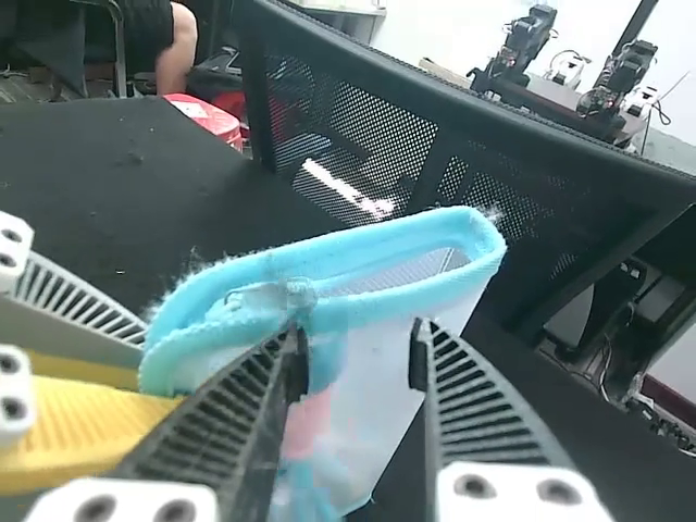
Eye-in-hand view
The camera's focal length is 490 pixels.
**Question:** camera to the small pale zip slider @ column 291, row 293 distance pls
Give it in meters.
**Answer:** 0.136

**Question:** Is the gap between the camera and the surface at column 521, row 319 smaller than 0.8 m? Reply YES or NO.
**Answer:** YES

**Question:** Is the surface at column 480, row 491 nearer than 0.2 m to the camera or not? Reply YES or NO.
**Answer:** YES

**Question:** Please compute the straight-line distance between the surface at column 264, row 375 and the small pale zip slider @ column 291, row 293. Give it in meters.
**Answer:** 0.032

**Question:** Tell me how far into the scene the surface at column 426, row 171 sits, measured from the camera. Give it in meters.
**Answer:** 0.503

